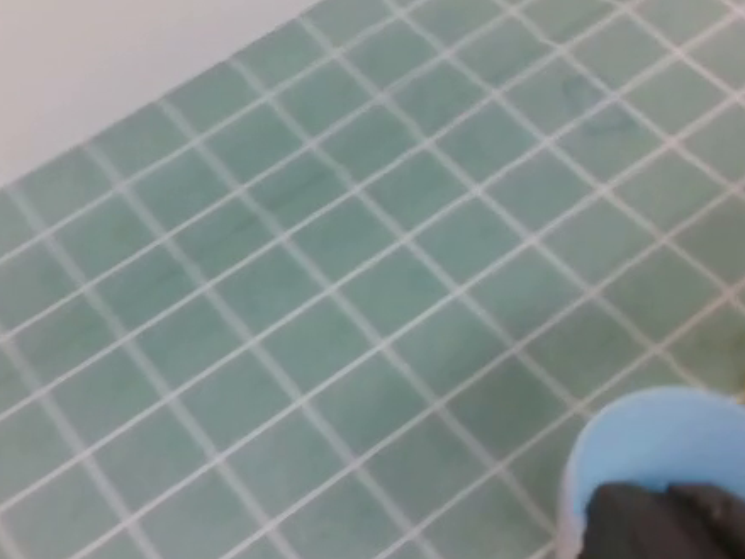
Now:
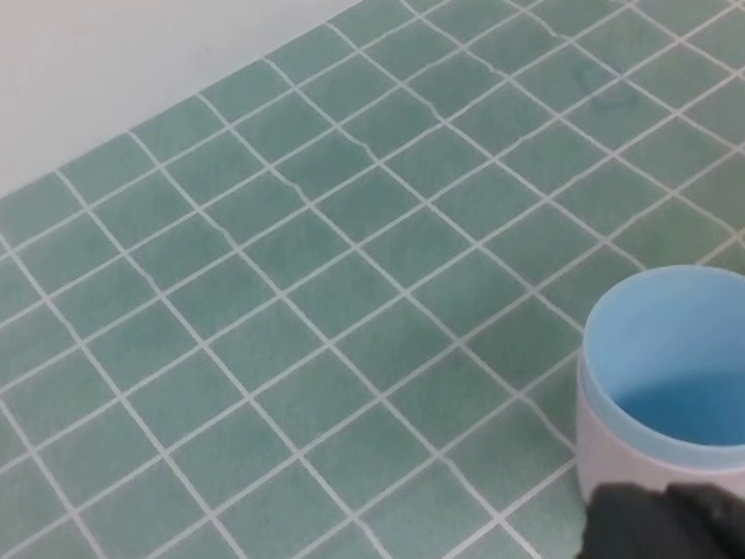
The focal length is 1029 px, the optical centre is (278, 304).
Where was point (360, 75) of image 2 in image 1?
[336, 83]
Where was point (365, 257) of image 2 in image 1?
[340, 301]
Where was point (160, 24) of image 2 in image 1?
[121, 33]
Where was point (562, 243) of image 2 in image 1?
[546, 293]
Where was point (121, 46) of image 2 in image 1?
[79, 59]
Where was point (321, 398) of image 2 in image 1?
[292, 463]
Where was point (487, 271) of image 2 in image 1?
[468, 322]
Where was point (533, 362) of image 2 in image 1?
[513, 431]
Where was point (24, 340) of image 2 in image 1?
out of view
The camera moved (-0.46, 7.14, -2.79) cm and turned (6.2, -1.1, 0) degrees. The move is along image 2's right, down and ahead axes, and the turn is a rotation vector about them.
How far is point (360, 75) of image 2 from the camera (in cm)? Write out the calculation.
Same point in image 1: (336, 83)
Lens distortion: small
Without the rotation = (336, 83) rotated by (-6.2, 1.1, 0) degrees = (355, 197)
Shift in y = 197 - 75 = 122 px
Pixels from centre = 197 - 304 = -107 px
Depth = (focal length × move down - pixels from centre × move ahead) / shift = (1029 × 7.14 - (-107) × (-2.79)) / 122 = (7347.06 - 298.53) / 122 = 7048.53 / 122 = 57.8 cm
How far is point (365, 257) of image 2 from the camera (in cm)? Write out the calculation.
Same point in image 1: (340, 301)
Lens distortion: small
Without the rotation = (340, 301) rotated by (-6.2, 1.1, 0) degrees = (360, 413)
Shift in y = 413 - 257 = 156 px
Pixels from centre = 413 - 304 = 109 px
Depth = (focal length × move down - pixels from centre × move ahead) / shift = (1029 × 7.14 - 109 × (-2.79)) / 156 = (7347.06 - (-304.11)) / 156 = 7651.17 / 156 = 49.0 cm
